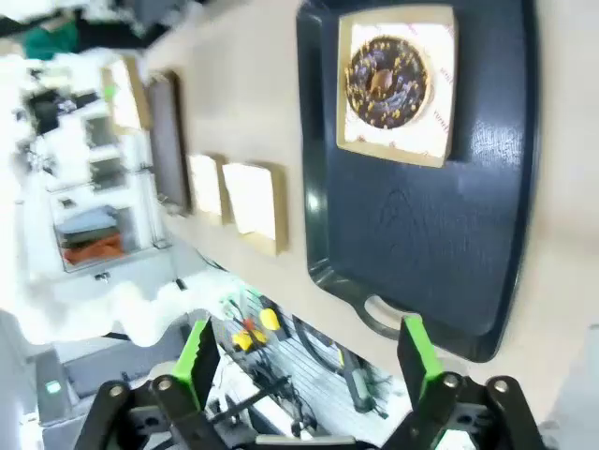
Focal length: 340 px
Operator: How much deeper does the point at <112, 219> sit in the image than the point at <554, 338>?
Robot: 3286mm
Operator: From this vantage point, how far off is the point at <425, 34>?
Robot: 255mm
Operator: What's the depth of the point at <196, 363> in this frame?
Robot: 107mm
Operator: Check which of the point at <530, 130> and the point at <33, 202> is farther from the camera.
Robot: The point at <33, 202>
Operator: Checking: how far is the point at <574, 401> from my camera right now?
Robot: 237mm
